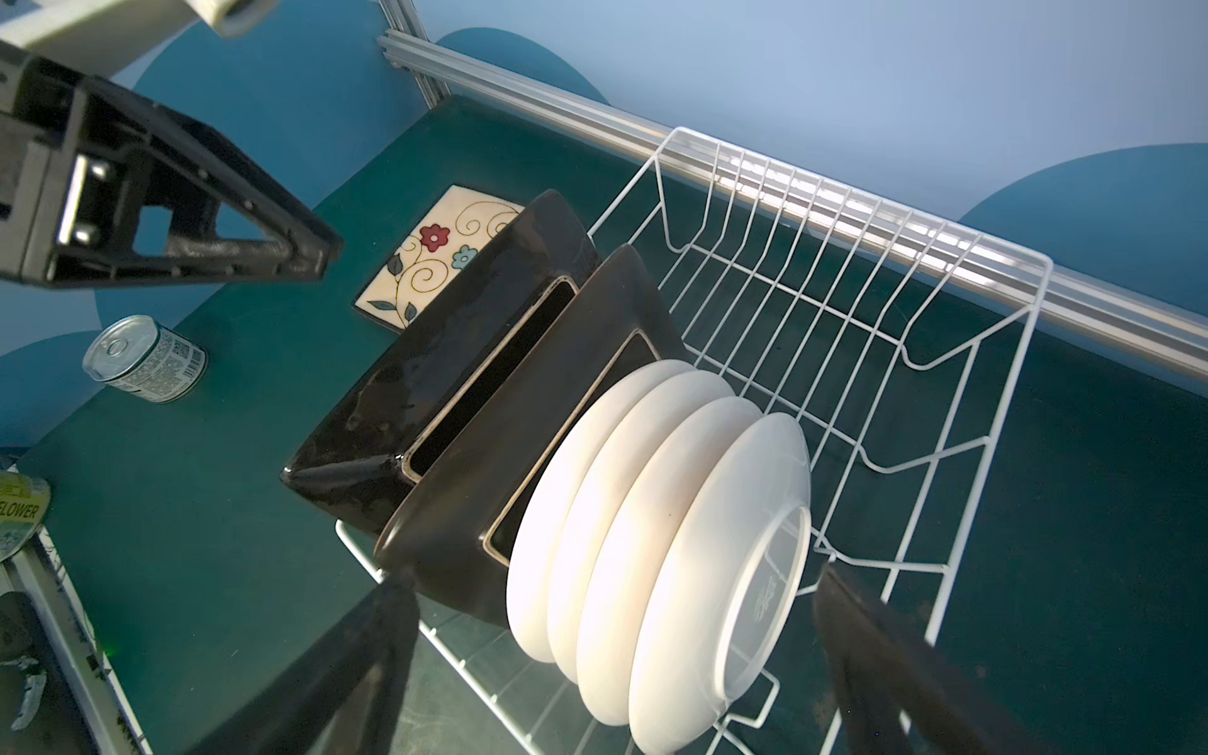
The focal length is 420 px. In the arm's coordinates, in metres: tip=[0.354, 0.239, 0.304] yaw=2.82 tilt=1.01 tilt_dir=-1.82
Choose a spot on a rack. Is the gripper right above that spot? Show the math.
Rack: at (862, 313)
Going straight down, the gripper lands at: (629, 599)
Offset right in the image ≈ 0.237 m
Offset up in the image ≈ 0.241 m
Image right, in the arm's axes = (cos(yaw), sin(yaw)) = (cos(2.82), sin(2.82)) = (-0.949, 0.316)
Image up, in the arm's axes = (-sin(yaw), cos(yaw)) = (-0.316, -0.949)
Move = offset right · image right + offset up · image up = 0.237 · (-0.949, 0.316) + 0.241 · (-0.316, -0.949) = (-0.301, -0.154) m
Target = tip + move = (0.354, 0.239) + (-0.301, -0.154) = (0.053, 0.085) m
Length of the move = √((-0.301)² + (-0.154)²) = 0.338 m
Lined up (within 0.02 m)? 0.338 ≥ 0.02, so no
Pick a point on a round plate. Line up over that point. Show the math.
Round plate: at (664, 489)
Going straight down, the gripper lands at: (629, 599)
Offset right in the image ≈ 0.020 m
Offset up in the image ≈ 0.046 m
Image right, in the arm's axes = (cos(yaw), sin(yaw)) = (cos(2.82), sin(2.82)) = (-0.949, 0.316)
Image up, in the arm's axes = (-sin(yaw), cos(yaw)) = (-0.316, -0.949)
Move = offset right · image right + offset up · image up = 0.020 · (-0.949, 0.316) + 0.046 · (-0.316, -0.949) = (-0.034, -0.037) m
Target = tip + move = (0.354, 0.239) + (-0.034, -0.037) = (0.320, 0.202) m
Length of the move = √((-0.034)² + (-0.037)²) = 0.050 m
Already lined up (within 0.02 m)? 0.050 ≥ 0.02, so no
